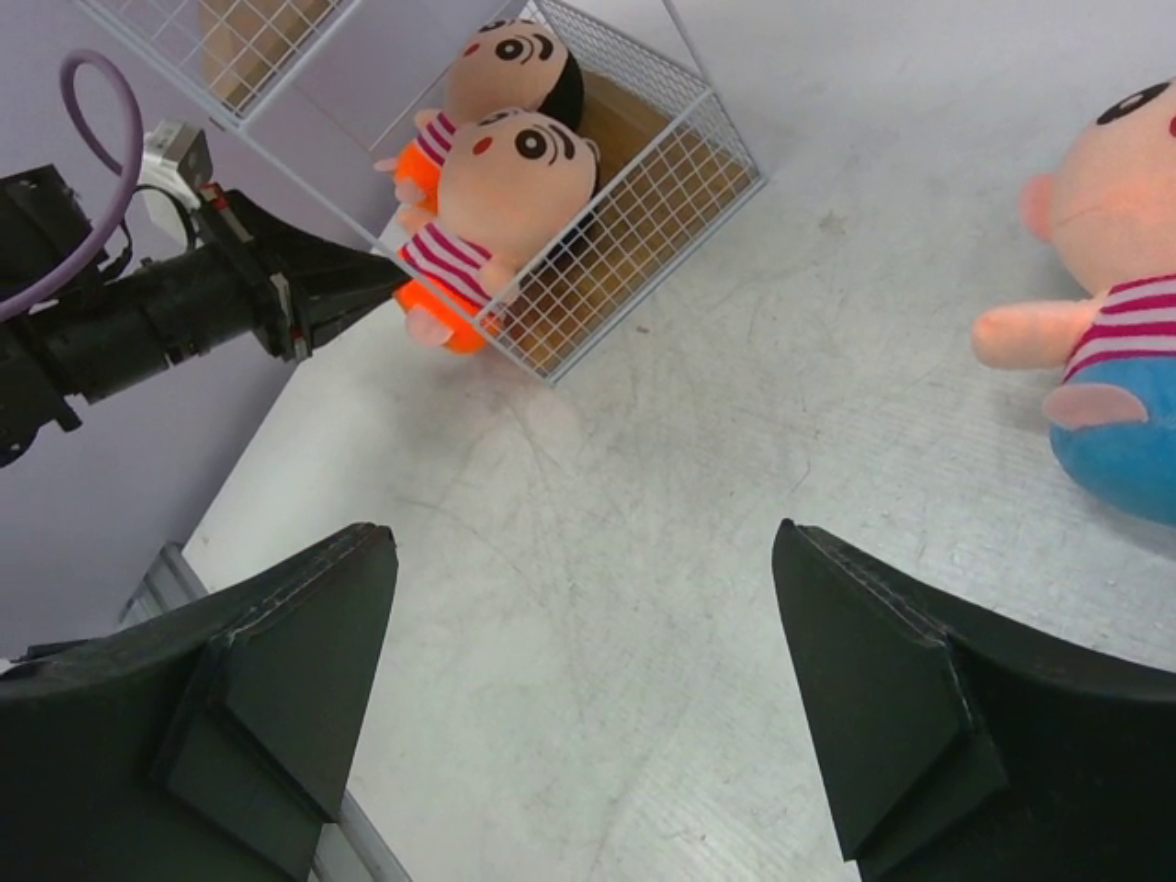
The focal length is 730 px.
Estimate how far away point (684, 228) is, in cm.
46.8
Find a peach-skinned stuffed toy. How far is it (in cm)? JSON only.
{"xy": [520, 173], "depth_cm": 44.0}
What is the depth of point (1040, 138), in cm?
36.6
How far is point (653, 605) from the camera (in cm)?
38.0
